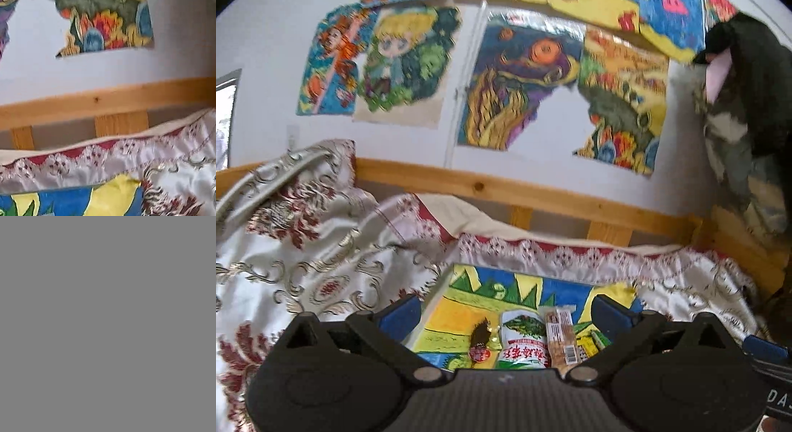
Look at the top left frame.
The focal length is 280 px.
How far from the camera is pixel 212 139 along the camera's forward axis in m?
0.487

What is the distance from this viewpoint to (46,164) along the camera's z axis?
50.6 cm

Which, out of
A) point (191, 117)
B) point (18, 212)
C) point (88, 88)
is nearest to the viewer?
point (18, 212)

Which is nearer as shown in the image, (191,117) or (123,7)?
(191,117)

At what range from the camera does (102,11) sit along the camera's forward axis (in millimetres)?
650

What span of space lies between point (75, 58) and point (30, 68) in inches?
4.29

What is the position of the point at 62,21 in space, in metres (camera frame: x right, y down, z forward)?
(-0.103, -0.212, 0.648)

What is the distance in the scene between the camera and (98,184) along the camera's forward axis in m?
0.463

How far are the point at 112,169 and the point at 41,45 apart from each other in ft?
1.129

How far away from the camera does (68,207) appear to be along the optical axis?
448 millimetres

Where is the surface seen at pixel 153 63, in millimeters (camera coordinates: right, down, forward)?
(113, -110, 673)

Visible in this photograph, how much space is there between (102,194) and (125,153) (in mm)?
102

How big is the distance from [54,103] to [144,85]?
20.1cm

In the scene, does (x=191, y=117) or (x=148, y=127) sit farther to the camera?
(x=148, y=127)

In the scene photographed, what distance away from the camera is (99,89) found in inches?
24.26

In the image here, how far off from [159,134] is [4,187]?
12.98 inches

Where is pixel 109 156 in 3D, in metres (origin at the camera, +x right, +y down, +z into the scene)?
(0.004, 0.091, 0.521)

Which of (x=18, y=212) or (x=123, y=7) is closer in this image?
(x=18, y=212)

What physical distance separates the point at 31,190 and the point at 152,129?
27.2 cm

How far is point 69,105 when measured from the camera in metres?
0.608

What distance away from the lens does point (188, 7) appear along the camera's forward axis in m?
0.657

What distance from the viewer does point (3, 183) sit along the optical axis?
512mm

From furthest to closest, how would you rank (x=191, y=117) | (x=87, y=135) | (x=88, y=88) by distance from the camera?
1. (x=88, y=88)
2. (x=87, y=135)
3. (x=191, y=117)
